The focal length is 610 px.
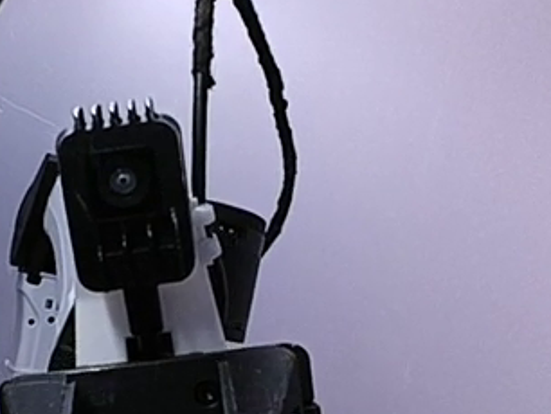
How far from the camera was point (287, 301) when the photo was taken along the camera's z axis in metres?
0.744

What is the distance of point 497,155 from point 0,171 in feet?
2.068

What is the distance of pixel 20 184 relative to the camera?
69.9 cm

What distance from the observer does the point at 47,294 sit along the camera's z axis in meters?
0.500

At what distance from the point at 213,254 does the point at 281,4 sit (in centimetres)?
54.2

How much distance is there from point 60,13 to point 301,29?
0.295 metres

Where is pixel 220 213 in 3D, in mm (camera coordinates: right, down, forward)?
(-24, 3, 262)

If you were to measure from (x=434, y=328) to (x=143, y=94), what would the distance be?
0.469m

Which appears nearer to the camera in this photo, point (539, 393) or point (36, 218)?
point (36, 218)

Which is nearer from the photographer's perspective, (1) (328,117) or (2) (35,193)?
(2) (35,193)

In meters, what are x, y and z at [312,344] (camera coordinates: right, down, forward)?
(0.048, 0.171, 0.749)

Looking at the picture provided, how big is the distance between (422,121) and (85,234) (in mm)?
638

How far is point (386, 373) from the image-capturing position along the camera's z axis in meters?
0.764

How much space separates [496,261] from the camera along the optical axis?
77.4 cm

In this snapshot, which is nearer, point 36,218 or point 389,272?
point 36,218

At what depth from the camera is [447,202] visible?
0.762 metres

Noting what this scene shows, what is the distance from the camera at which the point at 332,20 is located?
2.404 ft

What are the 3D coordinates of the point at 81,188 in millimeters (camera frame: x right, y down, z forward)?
(-55, -6, 170)

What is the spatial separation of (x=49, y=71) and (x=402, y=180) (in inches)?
17.82

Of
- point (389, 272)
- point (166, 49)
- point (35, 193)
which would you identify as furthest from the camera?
point (389, 272)

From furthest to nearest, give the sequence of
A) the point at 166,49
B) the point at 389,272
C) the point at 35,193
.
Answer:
the point at 389,272 > the point at 166,49 > the point at 35,193

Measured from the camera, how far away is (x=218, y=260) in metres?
0.259

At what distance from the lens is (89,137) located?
16.8 cm
